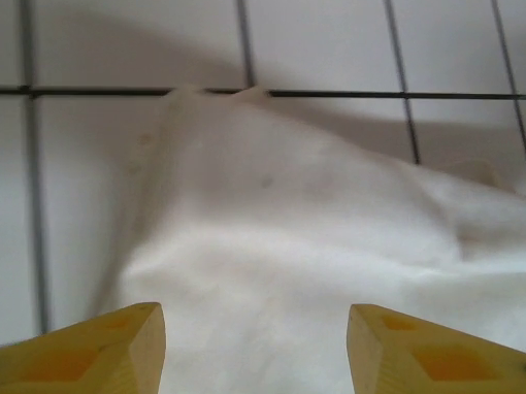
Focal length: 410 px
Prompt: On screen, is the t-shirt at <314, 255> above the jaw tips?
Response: yes

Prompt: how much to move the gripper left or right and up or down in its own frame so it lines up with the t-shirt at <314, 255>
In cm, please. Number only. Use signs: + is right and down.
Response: [2.4, 3.0]

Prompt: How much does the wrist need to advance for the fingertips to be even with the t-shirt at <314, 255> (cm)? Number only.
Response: 6.4

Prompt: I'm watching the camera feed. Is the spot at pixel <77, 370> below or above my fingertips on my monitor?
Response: below

